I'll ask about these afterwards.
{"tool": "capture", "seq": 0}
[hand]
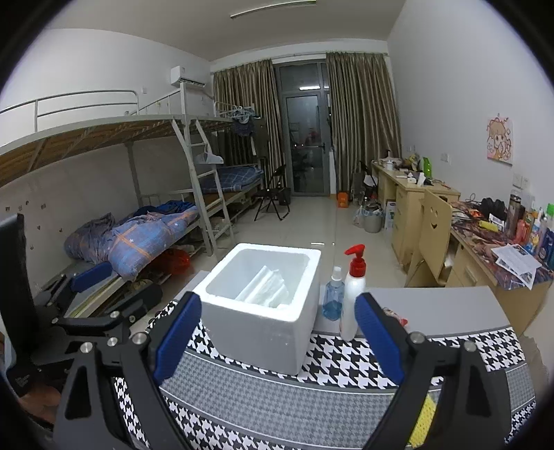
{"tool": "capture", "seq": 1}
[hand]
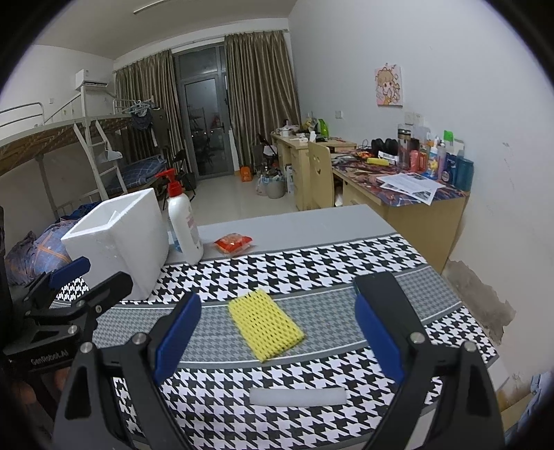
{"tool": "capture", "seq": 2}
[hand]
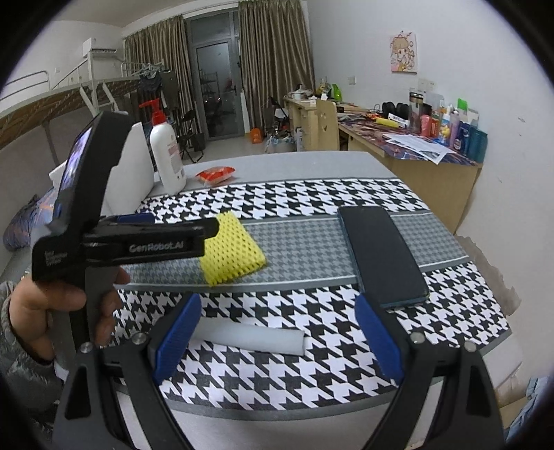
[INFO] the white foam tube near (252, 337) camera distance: 16 cm
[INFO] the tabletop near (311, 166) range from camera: 44 cm
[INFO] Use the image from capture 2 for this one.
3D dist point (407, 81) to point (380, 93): 39 cm
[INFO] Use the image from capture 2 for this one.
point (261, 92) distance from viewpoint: 301 cm
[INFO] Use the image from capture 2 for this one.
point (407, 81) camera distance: 89 cm
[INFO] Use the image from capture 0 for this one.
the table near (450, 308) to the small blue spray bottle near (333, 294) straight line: 32 cm
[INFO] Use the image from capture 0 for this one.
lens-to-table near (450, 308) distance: 37 cm
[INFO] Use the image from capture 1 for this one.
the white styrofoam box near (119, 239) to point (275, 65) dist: 392 cm
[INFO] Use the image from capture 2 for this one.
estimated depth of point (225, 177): 40 cm
